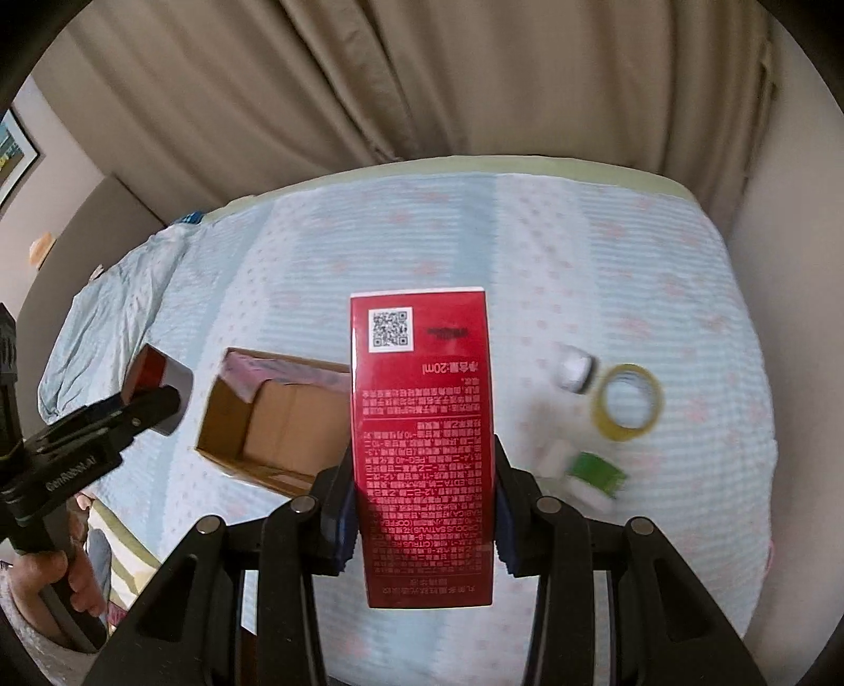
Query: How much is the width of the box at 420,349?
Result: approximately 0.040 meters
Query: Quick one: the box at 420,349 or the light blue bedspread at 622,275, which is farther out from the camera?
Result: the light blue bedspread
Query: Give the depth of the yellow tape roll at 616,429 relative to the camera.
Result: approximately 0.346 meters
